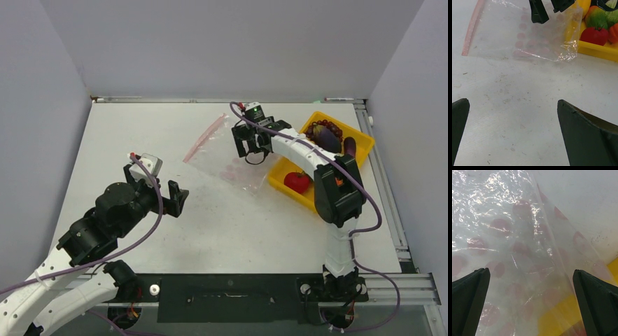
Question: is the tray at pixel 614,52 on the gripper's right side
Answer: Yes

Question: Where is the bag at pixel 524,35 left-right relative to the gripper fingers, and how far? Measure in centimetres. A rough figure will do. Say it as you would aloud.
Answer: Two centimetres right

Question: How far does the hand need to go straight ahead to be even with the tray at pixel 614,52? Measure in centimetres. A rough figure will do. Say it as you would aloud.
Answer: Twenty-eight centimetres

Question: how far till the fingertips are even with the bag at pixel 524,35
Measure in centimetres. A rough figure will do. Say it as you would aloud.
Answer: Thirty-six centimetres

